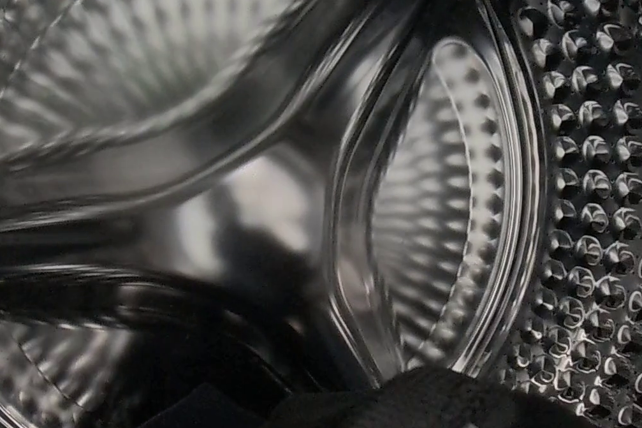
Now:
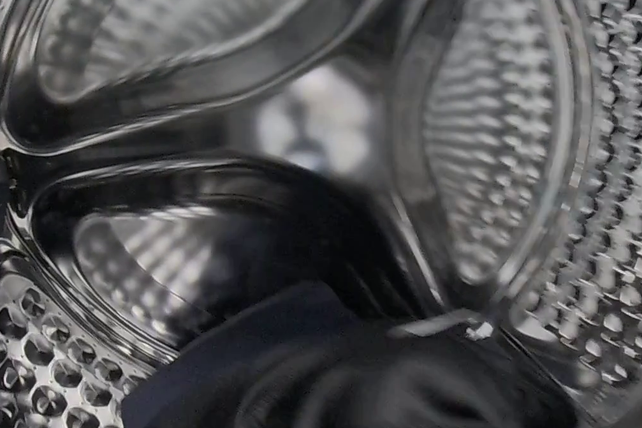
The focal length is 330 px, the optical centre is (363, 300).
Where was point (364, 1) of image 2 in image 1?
[309, 77]
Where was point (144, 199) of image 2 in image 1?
[49, 304]
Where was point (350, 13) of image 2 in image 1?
[293, 90]
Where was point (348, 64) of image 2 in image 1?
[286, 151]
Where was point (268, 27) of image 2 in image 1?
[201, 98]
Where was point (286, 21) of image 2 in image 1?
[222, 92]
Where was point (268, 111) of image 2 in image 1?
[195, 204]
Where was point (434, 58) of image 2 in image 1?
[382, 141]
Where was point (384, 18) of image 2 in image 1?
[328, 96]
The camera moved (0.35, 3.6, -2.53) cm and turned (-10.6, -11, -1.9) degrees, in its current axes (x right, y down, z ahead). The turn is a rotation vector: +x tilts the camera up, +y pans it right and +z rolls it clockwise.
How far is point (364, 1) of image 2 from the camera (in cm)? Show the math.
Same point in image 1: (309, 77)
Lens distortion: too large to triangulate
Depth ≈ 16.3 cm
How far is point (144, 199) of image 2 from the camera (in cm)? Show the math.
Same point in image 1: (49, 304)
Lens distortion: too large to triangulate
Depth ≈ 20.5 cm
